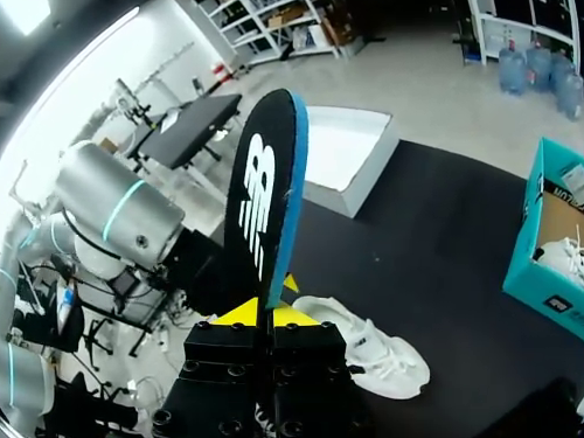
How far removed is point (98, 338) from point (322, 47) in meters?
4.778

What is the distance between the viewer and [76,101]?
2.580 metres

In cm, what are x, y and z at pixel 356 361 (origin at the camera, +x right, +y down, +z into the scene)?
(10.9, 22.7, 34.0)

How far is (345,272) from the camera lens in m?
0.535

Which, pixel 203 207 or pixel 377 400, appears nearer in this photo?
pixel 377 400

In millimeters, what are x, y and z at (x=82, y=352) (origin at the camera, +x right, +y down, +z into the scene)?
(-2652, 1800, 1981)

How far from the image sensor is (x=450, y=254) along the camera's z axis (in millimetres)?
440

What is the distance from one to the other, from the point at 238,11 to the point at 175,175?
315.5 centimetres

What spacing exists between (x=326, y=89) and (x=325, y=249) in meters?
2.485

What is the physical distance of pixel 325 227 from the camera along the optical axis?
2.049 feet

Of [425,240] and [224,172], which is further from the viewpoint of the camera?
[224,172]

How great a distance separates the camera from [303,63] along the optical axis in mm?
3234

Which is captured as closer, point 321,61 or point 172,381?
point 172,381

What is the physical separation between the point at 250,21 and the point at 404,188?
183.86 inches

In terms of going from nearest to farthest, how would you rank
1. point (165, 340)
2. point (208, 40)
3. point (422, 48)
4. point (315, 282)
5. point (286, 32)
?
1. point (315, 282)
2. point (165, 340)
3. point (422, 48)
4. point (286, 32)
5. point (208, 40)

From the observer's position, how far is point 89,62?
244.6 centimetres

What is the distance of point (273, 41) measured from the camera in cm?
340.1

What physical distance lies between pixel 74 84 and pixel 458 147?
5.159 m

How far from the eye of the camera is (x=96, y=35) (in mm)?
2245

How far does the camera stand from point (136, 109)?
1.174m

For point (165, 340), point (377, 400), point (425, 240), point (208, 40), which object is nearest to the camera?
point (377, 400)

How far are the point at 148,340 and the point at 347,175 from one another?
202.1 centimetres

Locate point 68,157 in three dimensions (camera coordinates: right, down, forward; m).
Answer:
(-0.277, -0.076, 0.207)
